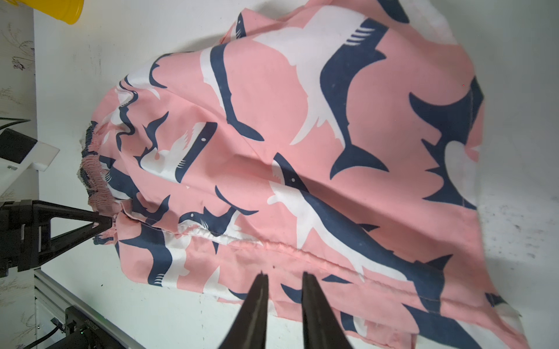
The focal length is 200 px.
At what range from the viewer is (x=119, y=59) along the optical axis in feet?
1.002

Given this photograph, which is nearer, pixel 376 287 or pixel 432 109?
pixel 432 109

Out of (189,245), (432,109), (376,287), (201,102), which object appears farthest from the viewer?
(189,245)

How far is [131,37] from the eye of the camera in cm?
29.1

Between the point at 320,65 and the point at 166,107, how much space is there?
0.571 ft

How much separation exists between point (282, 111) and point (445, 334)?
0.201m

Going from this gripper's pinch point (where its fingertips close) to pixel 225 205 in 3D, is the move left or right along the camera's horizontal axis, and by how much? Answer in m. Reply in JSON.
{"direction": "left", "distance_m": 0.060}

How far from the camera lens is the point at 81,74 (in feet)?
1.173

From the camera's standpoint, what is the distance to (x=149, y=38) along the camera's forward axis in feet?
0.899

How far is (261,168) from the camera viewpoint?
0.181 m

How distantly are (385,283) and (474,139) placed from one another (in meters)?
0.114

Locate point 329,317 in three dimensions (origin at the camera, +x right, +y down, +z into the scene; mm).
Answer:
(18, 46, 68)

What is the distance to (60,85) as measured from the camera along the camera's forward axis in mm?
393

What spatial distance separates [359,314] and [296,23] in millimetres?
223

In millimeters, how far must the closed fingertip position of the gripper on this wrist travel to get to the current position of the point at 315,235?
75

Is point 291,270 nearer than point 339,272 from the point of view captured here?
No

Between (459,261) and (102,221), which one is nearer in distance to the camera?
(459,261)

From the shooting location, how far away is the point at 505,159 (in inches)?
5.33

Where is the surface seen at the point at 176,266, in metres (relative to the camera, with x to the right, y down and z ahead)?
(-0.129, 0.109, 0.245)

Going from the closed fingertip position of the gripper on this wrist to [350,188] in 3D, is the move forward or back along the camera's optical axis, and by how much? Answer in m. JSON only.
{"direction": "forward", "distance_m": 0.060}

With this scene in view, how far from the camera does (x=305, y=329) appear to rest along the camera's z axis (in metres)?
0.074

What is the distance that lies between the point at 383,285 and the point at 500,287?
3.11 inches

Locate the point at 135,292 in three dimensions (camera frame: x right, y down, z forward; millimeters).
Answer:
(-239, 184, 325)

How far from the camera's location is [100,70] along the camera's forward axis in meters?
0.329

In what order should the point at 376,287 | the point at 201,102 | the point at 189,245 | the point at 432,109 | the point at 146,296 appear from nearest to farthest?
1. the point at 432,109
2. the point at 376,287
3. the point at 201,102
4. the point at 189,245
5. the point at 146,296

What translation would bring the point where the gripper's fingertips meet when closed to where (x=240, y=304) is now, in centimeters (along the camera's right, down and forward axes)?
(-4.7, 9.5, 14.0)

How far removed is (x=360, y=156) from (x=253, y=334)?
12.8 cm
